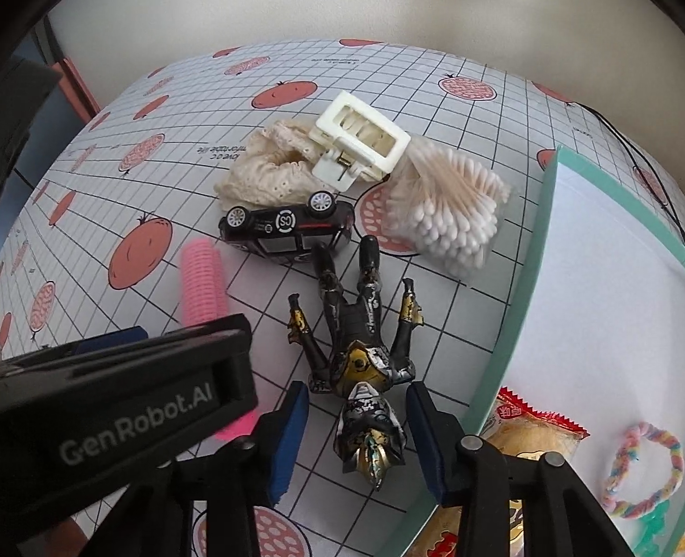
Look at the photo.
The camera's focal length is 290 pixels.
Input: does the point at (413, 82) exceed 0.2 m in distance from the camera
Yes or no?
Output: yes
